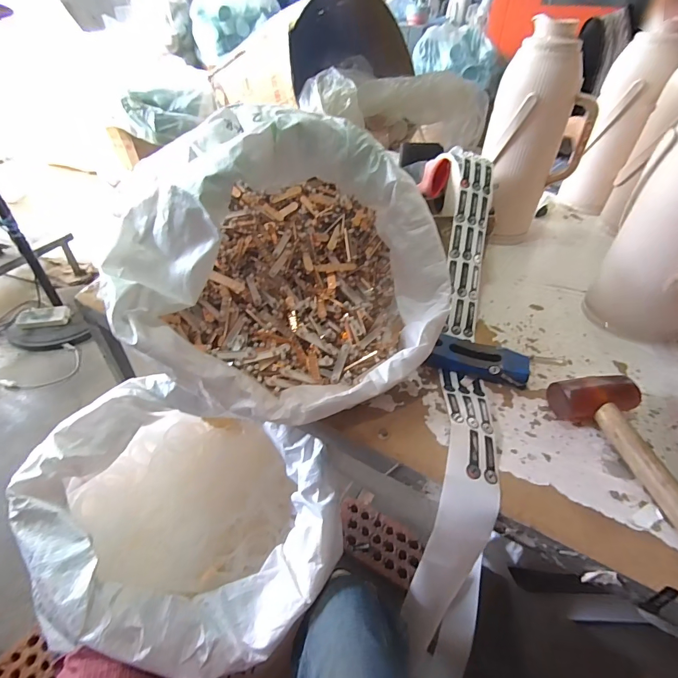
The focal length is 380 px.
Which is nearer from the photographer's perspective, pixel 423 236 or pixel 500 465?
pixel 500 465

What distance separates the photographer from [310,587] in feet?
1.50

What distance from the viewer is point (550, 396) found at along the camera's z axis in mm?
470

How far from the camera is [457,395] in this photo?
479 mm

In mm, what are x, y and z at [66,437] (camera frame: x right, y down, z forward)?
(-356, 129, 498)

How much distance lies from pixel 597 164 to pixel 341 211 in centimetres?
71.4

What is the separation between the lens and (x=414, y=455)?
1.401 ft

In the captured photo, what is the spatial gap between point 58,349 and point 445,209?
159.3 cm

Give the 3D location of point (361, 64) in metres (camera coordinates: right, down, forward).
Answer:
(0.093, -1.155, 1.604)

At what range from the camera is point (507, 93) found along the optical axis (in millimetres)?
674

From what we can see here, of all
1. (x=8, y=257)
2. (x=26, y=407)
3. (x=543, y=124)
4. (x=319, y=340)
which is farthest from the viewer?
(x=8, y=257)

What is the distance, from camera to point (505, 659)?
29.07 inches

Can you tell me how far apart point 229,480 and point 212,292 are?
305 mm

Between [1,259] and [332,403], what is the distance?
199.0 cm

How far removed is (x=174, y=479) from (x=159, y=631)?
0.22m

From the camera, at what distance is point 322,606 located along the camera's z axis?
0.47 m

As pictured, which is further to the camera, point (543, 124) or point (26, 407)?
point (26, 407)

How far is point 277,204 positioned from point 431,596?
581 mm

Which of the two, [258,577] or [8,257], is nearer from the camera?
[258,577]

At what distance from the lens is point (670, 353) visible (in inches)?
22.95

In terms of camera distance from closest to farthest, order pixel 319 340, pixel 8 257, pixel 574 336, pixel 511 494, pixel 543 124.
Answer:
pixel 511 494 < pixel 319 340 < pixel 574 336 < pixel 543 124 < pixel 8 257

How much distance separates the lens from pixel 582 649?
790 mm

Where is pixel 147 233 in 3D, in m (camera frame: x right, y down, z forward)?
(-0.211, -0.116, 0.419)
